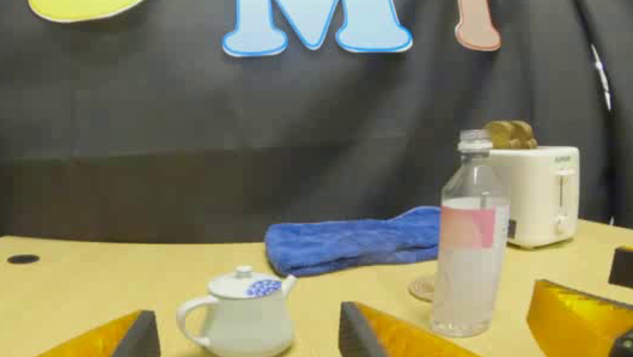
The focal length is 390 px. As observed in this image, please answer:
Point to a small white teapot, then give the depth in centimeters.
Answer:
(243, 320), 28.4 centimeters

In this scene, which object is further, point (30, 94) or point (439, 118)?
point (439, 118)

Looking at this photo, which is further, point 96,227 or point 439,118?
point 439,118

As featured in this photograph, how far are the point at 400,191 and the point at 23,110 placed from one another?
30.79 inches

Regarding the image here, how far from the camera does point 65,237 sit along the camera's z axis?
0.634 m

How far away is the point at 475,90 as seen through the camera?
783 mm

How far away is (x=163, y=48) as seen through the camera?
2.100 feet

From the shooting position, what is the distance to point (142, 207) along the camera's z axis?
0.658m

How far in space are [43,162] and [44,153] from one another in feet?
0.063

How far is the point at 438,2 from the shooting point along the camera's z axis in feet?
2.460

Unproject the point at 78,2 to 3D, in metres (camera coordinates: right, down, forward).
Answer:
(-0.464, -0.400, 0.579)

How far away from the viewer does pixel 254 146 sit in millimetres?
691

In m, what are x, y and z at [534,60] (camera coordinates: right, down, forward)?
(0.572, -0.316, 0.820)

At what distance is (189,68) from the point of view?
25.77 inches

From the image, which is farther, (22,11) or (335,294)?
(22,11)

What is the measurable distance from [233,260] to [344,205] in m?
0.252

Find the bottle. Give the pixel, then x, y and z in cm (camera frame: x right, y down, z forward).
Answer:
(470, 240), at (13.3, 6.0, 30.5)

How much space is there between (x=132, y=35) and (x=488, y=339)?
77.5 cm

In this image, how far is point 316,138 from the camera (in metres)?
0.716
